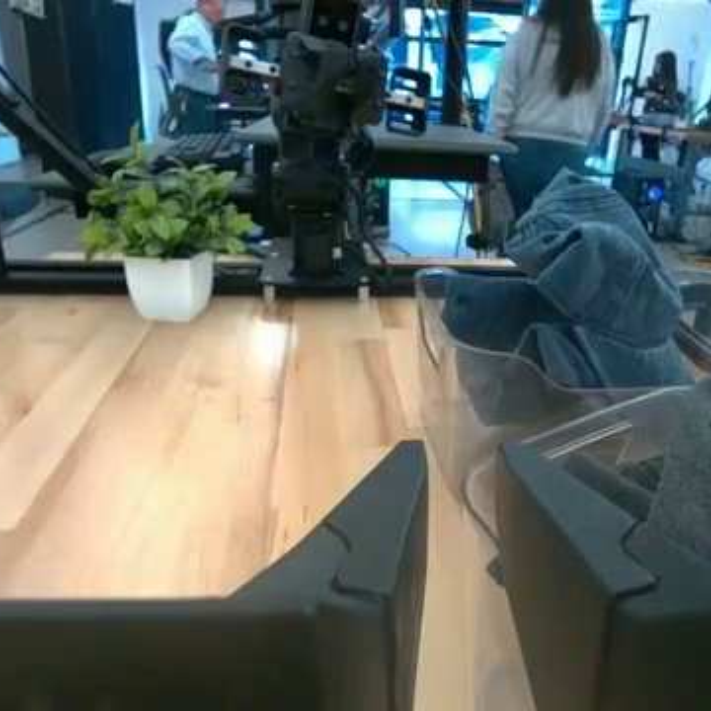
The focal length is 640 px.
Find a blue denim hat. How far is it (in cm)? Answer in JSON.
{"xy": [583, 316], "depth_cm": 35.4}
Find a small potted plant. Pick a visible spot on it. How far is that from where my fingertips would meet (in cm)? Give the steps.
Where the fingertips would meet: at (468, 468), depth ≈ 10.9 cm
Small potted plant: at (162, 220), depth ≈ 56.3 cm
Ahead = object depth − fingertip depth = 56.3 − 10.9 = 45.4 cm
Right of the fingertips ≈ -22.5 cm
Down from the fingertips ≈ -14.1 cm
Straight-line distance = √(ahead² + right² + down²) = √(45.4² + (-22.5)² + (-14.1)²) = 52.6 cm
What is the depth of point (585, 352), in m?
0.36
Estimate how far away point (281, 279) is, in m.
0.71
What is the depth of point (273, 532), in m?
0.36
